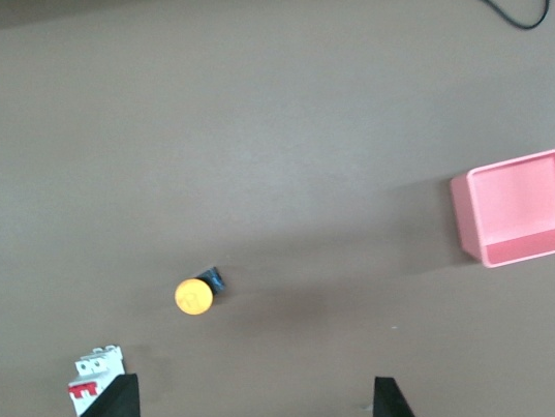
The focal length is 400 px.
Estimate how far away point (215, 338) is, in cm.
51.0
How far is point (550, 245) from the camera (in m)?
0.446
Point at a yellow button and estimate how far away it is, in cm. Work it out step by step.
Pixel: (193, 296)
Edge pixels: (180, 283), (206, 310)
Span in the image = sqrt((206 - 180)^2 + (310 - 283)^2) = 37 px
True span ≈ 3.9 cm
Distance from the camera = focal length * true span / span in the image = 400 * 3.9 / 37 = 42.2 cm
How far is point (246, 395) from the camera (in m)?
0.517
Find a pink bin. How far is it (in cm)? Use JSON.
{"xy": [545, 203], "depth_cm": 49.0}
